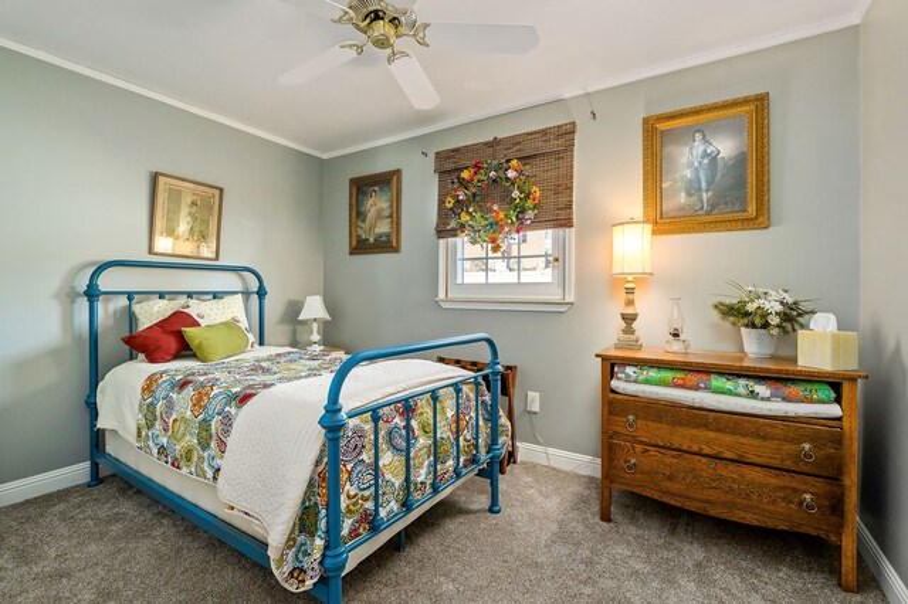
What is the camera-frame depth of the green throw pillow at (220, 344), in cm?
250.8
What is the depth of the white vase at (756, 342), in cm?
198.0
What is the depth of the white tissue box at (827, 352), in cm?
163.7
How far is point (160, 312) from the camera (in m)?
2.631
